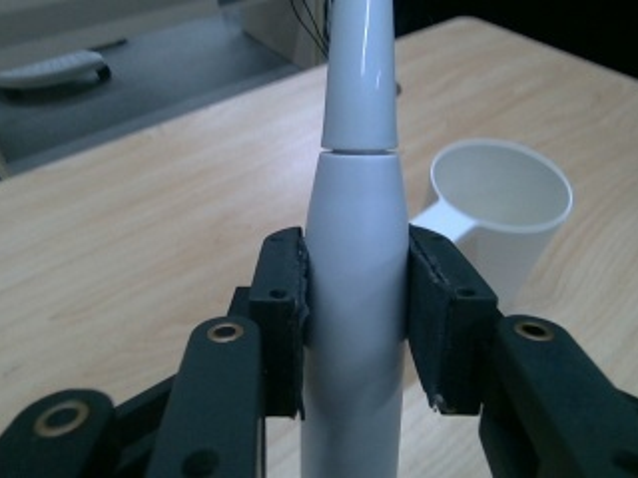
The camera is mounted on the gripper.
Depth to the white electric toothbrush at pixel (355, 259), please. Tell me briefly.
Answer:
Around 9.0 centimetres.
Give the depth of point (589, 130) relative to the camera. Tell me briefly.
Answer:
44.2 centimetres or so.
depth from camera for point (549, 263)
Tell me briefly.
Answer:
32.4 centimetres or so.
Which sits further from the lens, point (335, 158) or the white mug at pixel (501, 214)? Tell me briefly.
Answer:
The white mug at pixel (501, 214) is more distant.
Depth reading at point (134, 140)? Tell me briefly.
Answer:
Roughly 43.2 centimetres from the viewpoint.
